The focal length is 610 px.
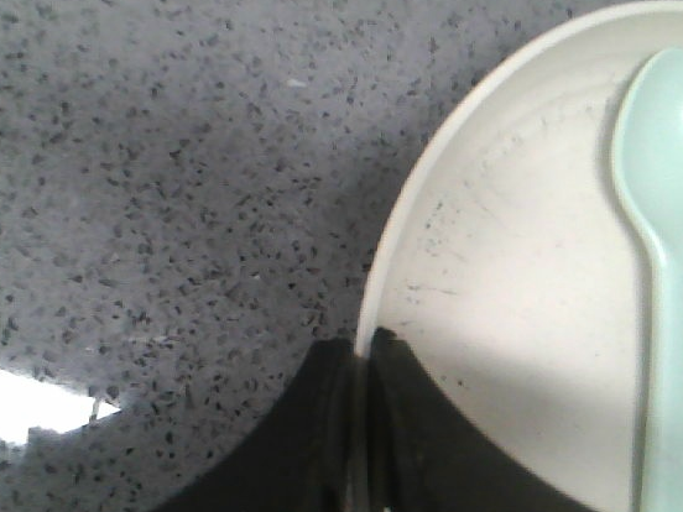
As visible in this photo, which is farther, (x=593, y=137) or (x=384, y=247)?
(x=593, y=137)

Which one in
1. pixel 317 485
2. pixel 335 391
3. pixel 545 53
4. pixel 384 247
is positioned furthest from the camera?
pixel 545 53

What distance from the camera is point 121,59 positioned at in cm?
15.7

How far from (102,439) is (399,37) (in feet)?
0.43

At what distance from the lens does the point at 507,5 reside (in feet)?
0.59

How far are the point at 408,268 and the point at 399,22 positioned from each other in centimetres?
7.4

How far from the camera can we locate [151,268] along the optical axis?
15.3 centimetres

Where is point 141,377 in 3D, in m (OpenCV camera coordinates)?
(-0.048, 0.030, 0.150)

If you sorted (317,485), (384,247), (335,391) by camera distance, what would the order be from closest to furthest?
(317,485), (335,391), (384,247)

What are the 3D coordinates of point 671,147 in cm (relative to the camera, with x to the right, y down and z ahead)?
(9.5, -3.1, 17.4)

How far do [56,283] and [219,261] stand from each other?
0.04 metres

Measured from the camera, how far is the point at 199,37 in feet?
0.53

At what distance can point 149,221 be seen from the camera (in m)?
0.15

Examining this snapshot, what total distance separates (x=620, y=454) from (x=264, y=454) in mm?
128

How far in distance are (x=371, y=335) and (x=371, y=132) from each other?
0.216 feet

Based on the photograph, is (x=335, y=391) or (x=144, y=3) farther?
(x=144, y=3)

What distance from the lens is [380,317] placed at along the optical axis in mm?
142

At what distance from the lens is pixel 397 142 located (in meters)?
0.17

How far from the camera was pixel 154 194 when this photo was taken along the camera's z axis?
0.15 meters

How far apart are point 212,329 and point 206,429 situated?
0.02 meters

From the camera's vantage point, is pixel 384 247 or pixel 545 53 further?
pixel 545 53

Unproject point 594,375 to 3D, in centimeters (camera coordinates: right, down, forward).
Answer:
(7.0, 3.3, 16.7)

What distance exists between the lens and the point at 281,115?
0.16 metres
